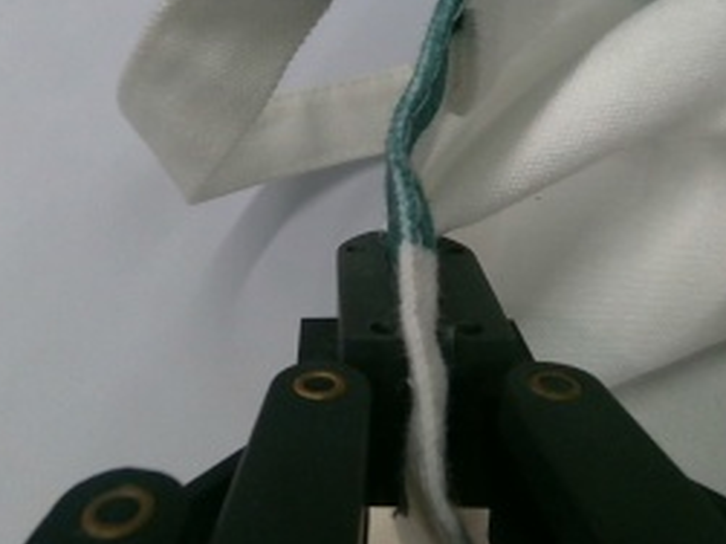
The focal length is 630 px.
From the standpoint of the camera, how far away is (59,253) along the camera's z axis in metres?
0.199

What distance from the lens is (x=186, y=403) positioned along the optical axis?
17.8cm

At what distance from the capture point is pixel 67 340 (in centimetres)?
19.0

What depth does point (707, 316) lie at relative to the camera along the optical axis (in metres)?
0.122

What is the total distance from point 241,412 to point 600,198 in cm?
10.8

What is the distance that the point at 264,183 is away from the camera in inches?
7.49

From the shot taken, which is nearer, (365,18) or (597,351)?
(597,351)

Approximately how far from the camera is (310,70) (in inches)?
7.78

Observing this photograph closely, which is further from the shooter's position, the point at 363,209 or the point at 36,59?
the point at 36,59

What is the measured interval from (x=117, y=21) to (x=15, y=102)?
0.153 feet

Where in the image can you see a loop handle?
(229, 62)

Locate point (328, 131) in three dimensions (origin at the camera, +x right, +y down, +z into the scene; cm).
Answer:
(-1.0, -3.9, 17.4)

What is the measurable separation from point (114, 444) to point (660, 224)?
0.153 metres

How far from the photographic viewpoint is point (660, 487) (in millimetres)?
59

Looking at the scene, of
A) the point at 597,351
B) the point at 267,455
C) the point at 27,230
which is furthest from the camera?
the point at 27,230

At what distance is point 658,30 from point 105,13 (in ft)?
0.644

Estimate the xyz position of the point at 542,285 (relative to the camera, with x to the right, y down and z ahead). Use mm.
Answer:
(40, 3, 143)

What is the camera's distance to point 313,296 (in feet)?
0.585
